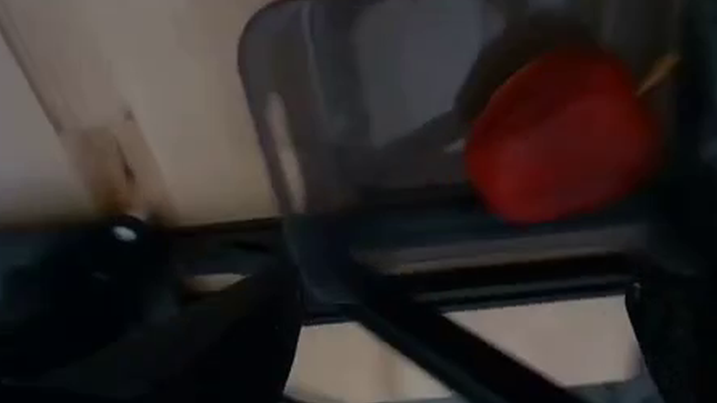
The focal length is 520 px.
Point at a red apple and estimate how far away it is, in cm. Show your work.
Pixel: (565, 130)
Opposite edges: (473, 186), (637, 94)
Span in the image = √((637 - 473)² + (186 - 94)²) = 188 px
Actual span ≈ 8.1 cm
Distance from the camera = focal length · actual span / span in the image = 520 · 8.1 / 188 = 22.4 cm
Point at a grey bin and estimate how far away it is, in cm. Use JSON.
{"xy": [378, 82], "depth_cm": 26.5}
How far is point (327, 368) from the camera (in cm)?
38.2
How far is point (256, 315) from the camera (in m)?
0.082
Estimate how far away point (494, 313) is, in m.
0.351
